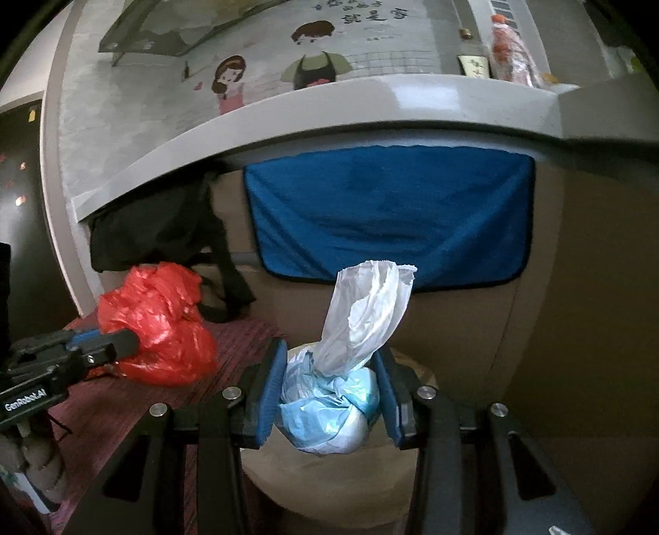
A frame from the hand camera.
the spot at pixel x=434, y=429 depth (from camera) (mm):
57
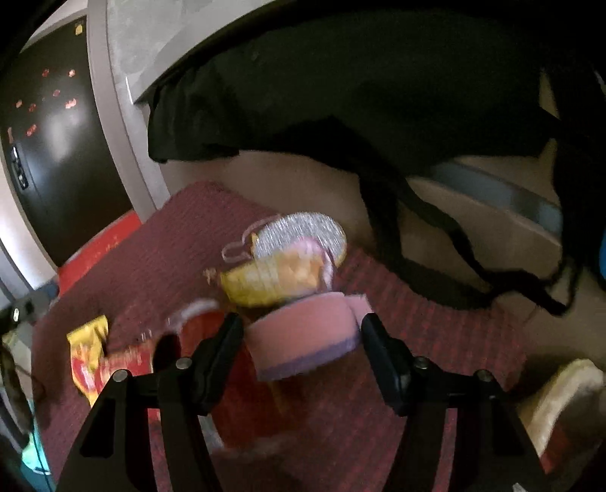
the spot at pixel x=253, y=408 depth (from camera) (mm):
111
